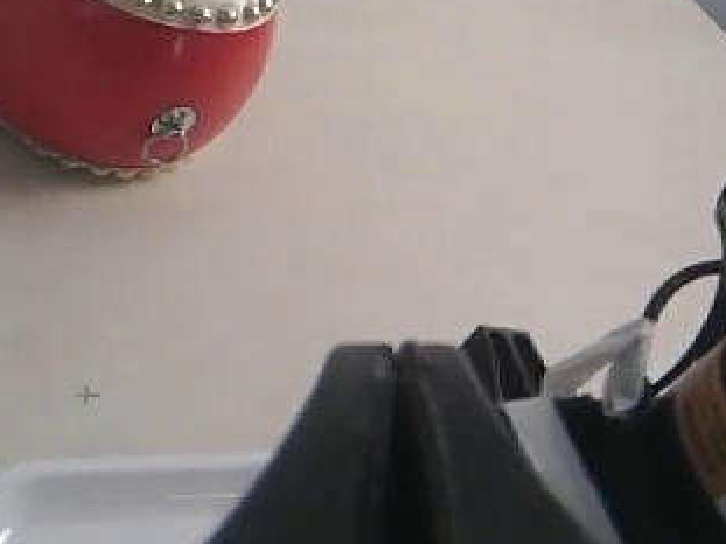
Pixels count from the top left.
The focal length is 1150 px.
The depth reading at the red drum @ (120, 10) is 0.453 metres.
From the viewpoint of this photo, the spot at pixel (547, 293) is 0.614 metres away.
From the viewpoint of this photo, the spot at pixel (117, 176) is 0.518 metres away.
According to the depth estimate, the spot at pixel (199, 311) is 0.495 metres from the camera.
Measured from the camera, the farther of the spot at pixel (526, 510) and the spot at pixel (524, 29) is the spot at pixel (524, 29).
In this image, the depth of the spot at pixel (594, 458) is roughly 0.304 metres.
